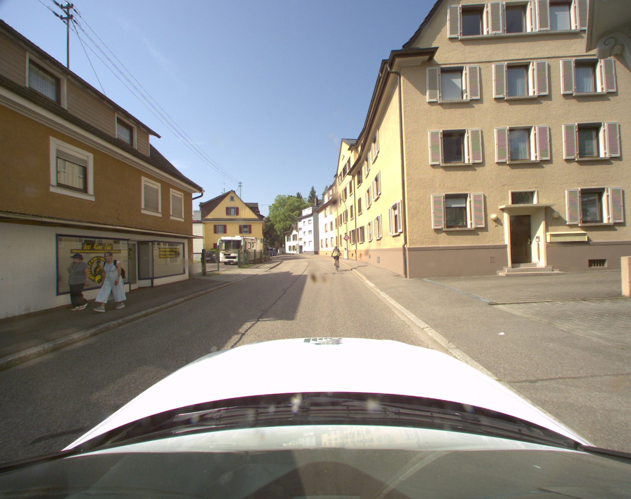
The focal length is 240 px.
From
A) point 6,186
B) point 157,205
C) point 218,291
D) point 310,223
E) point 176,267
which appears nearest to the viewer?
point 6,186

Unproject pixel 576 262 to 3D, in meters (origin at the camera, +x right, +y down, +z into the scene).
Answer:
(11.13, 0.61, 10.25)

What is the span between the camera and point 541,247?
410 inches

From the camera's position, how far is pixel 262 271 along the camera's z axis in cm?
1954

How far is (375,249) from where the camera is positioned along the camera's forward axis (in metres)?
17.9

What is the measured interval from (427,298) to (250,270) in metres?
15.7

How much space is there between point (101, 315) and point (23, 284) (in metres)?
1.87

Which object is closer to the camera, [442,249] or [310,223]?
[442,249]

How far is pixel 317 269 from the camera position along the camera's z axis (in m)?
18.3

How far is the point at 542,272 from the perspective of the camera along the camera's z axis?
10.2m

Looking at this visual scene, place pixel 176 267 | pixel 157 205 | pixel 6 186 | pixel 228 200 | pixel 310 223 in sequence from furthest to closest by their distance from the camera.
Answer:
1. pixel 310 223
2. pixel 228 200
3. pixel 176 267
4. pixel 157 205
5. pixel 6 186

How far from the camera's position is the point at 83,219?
7.46 meters

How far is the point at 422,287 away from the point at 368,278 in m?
3.39

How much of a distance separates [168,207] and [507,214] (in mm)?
15877

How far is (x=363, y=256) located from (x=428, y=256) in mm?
12467

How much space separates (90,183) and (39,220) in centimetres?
285

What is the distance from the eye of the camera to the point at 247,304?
692 centimetres

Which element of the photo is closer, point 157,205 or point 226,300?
point 226,300

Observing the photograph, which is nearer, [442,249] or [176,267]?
[442,249]

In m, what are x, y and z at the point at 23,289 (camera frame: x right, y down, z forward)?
(-7.41, 1.03, 5.90)

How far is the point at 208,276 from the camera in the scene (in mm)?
15144

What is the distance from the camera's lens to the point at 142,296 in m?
8.74

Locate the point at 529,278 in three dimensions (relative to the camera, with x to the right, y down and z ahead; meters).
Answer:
(8.34, 1.19, 9.41)
